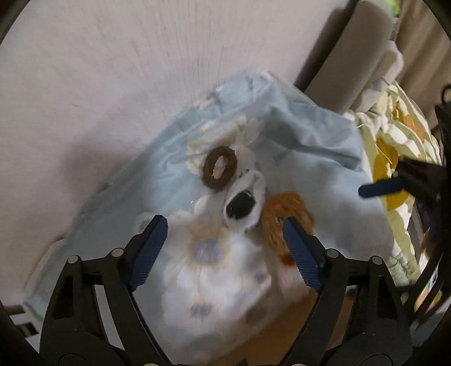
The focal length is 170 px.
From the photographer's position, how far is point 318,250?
0.228ft

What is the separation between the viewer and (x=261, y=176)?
0.168 meters

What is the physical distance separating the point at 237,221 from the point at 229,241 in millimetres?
19

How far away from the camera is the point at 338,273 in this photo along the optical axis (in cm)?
5.5

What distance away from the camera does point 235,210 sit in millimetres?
159

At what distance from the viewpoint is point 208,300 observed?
0.424 ft

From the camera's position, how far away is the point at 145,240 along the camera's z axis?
78 mm

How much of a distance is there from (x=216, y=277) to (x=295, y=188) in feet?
0.365

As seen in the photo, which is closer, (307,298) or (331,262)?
(331,262)

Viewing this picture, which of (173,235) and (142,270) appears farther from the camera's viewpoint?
(173,235)

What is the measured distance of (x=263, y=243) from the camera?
14.6 cm

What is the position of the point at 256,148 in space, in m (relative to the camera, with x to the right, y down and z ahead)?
(0.035, -0.043, 0.186)

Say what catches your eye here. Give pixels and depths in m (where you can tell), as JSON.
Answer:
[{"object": "white sock", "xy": [244, 201], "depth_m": 0.161}, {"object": "pale blue cloth", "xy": [310, 157]}, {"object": "white flowered cloth", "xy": [220, 270], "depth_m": 0.141}, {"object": "pale wall", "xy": [112, 70]}, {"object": "dark brown hair tie", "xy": [220, 168]}]

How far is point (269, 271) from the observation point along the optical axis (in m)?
0.133

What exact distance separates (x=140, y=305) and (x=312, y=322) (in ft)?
0.559

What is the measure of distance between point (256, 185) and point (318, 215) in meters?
0.068

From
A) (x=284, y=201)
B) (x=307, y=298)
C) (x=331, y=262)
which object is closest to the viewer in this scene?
(x=331, y=262)

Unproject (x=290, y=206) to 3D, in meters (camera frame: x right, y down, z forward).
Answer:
(0.061, 0.018, 0.152)
